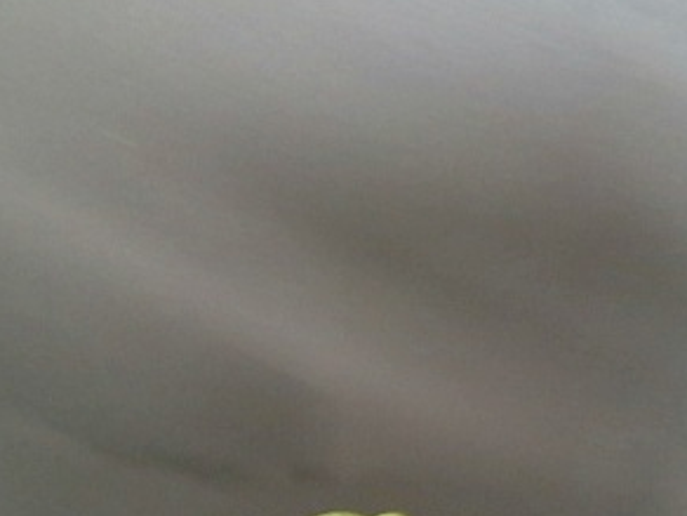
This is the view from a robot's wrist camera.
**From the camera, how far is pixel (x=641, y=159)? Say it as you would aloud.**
Sixteen centimetres.

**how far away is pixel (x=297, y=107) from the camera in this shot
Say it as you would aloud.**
Seventeen centimetres.

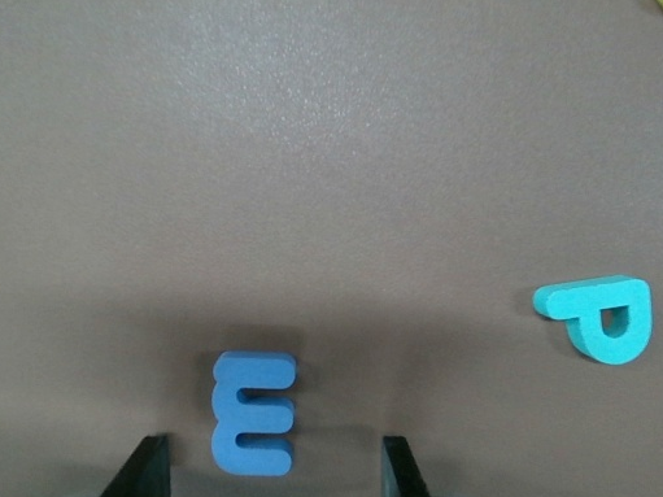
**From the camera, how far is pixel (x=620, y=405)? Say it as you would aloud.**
Sixteen centimetres.

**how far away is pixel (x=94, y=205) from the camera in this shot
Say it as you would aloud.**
Fourteen centimetres.

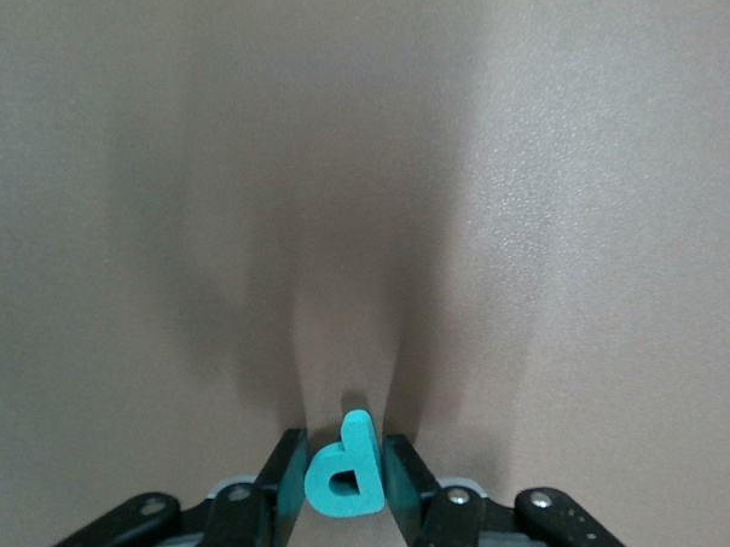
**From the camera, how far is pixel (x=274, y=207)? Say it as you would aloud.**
Fifteen centimetres.

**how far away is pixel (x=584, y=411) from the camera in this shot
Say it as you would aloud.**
Fourteen centimetres.

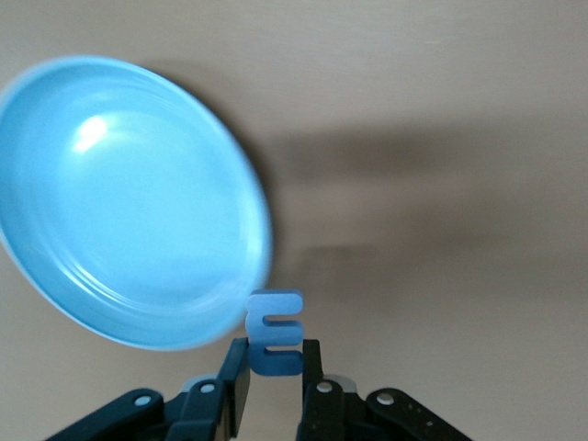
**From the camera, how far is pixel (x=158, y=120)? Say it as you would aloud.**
Twenty-two centimetres.

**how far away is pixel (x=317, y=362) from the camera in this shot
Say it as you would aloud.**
Fourteen centimetres.

